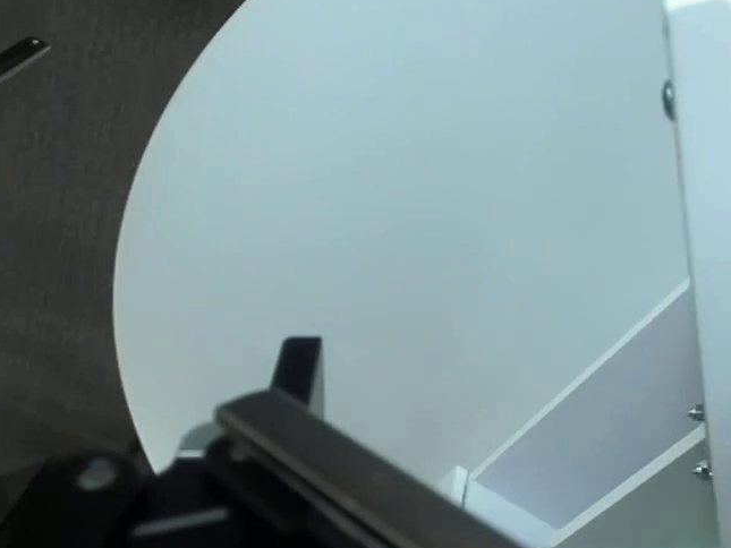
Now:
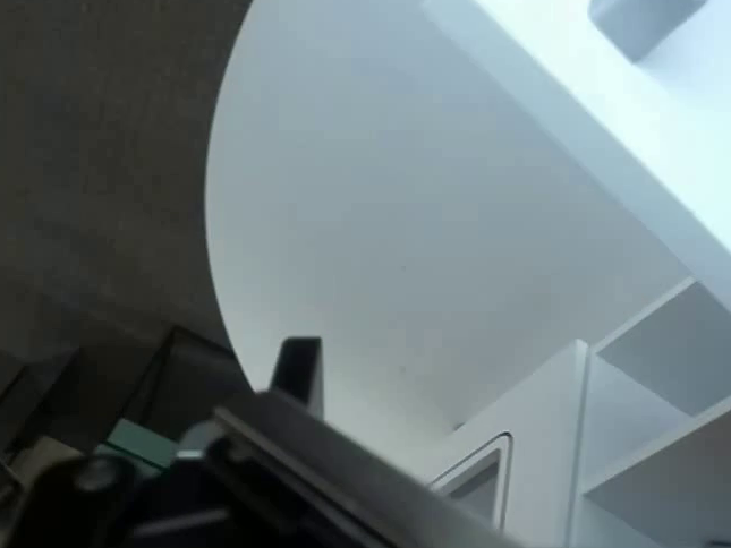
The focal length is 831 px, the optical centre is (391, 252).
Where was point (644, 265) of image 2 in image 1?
[520, 388]
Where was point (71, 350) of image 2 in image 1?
[38, 462]
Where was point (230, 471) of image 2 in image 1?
on the gripper
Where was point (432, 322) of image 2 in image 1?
hidden
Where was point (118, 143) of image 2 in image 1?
[76, 258]
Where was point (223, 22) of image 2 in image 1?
hidden
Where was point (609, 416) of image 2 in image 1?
hidden
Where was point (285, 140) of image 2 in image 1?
[181, 284]
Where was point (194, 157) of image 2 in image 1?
hidden
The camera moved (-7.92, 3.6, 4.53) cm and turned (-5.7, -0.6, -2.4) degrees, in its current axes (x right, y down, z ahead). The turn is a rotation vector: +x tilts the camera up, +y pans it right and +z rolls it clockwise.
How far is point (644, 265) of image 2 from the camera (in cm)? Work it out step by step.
Same point in image 1: (520, 388)
Lens distortion: small
With the camera's turn undone = (520, 388) rotated by (5.7, 0.6, 2.4) degrees = (523, 310)
Shift in x = 523 - 644 = -121 px
Pixels from centre = 523 - 391 = 132 px
Depth = (focal length · move right - pixels from centre · move ahead) / shift = (831 · (-7.92) - 132 · 4.53) / (-121) = (-6581.52 - 597.96) / (-121) = -7179.48 / (-121) = 59.3 cm
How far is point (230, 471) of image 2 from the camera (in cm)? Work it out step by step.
Same point in image 1: it moves with the camera, so can't triangulate
Depth by eye ≈ 10.7 cm
